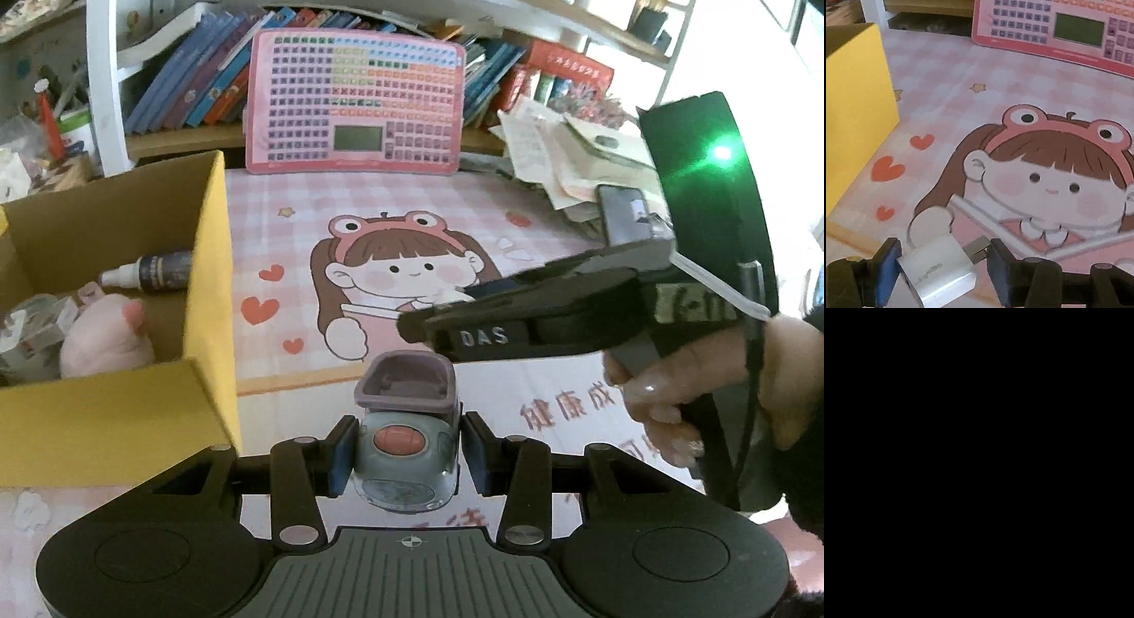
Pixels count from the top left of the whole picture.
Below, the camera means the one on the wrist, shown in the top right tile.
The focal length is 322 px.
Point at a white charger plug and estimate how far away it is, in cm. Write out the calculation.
Position in the image: (937, 272)
Opposite edges: (909, 288), (990, 242)
Size in pixels = √((990 - 909)² + (288 - 242)²) = 93 px
Actual size ≈ 3.8 cm
Depth = focal length · actual size / size in pixels = 322 · 3.8 / 93 = 13.2 cm
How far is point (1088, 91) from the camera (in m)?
0.36
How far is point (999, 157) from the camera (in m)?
0.30
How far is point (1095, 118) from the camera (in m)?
0.32
